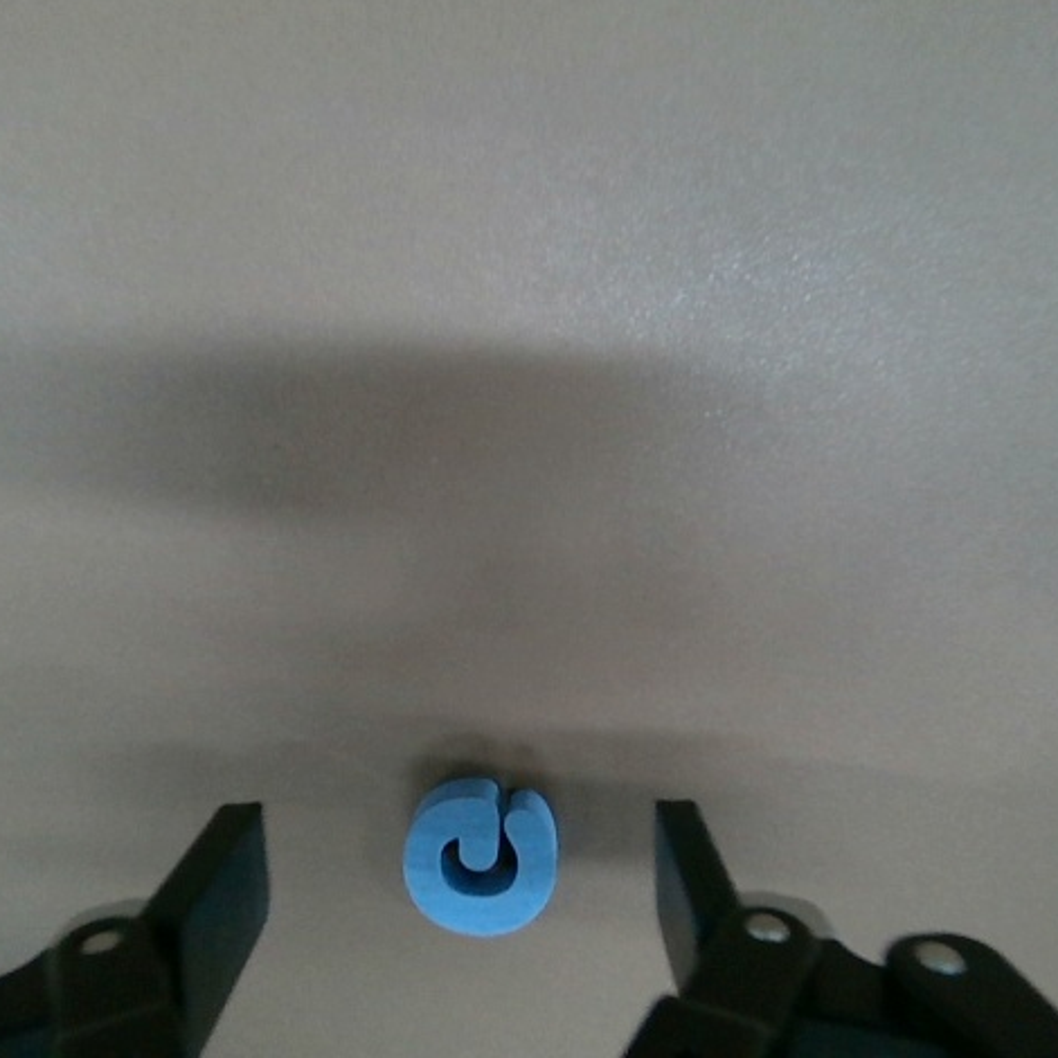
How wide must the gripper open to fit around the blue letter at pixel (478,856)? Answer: 31 millimetres
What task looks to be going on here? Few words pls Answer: Picking up or placing a small piece
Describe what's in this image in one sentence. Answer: A small blue letter-shaped piece, resembling a G, sits on a plain grey surface between two black gripper fingers.
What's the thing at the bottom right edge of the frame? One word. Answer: Gripper
